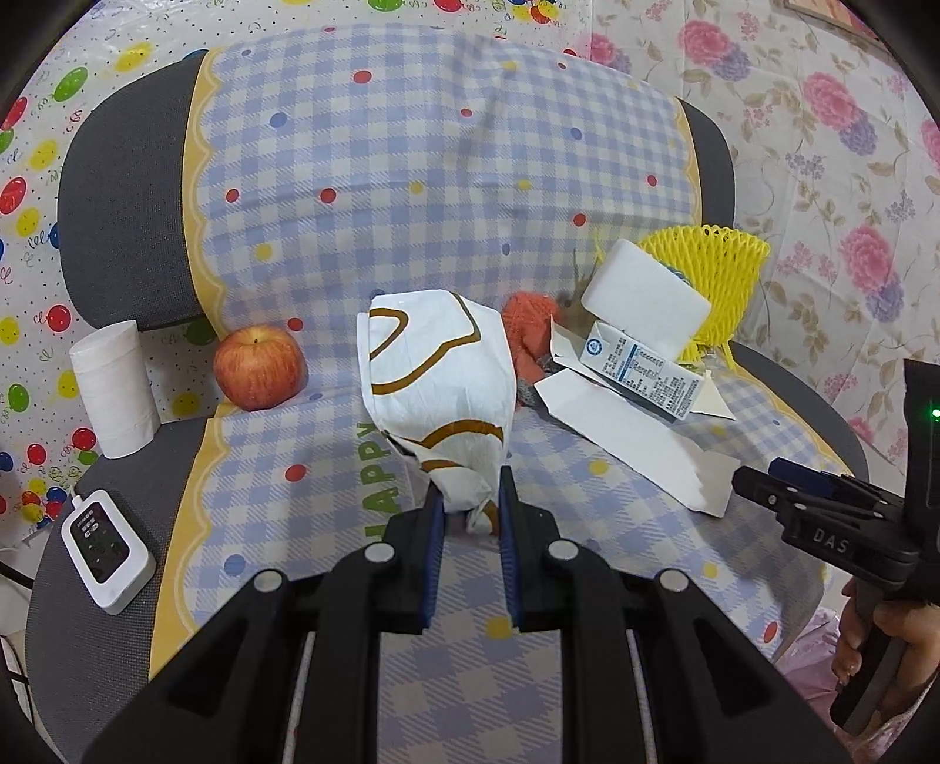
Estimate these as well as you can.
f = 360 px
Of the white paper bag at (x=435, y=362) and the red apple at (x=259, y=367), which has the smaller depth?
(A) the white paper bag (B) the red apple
(A) the white paper bag
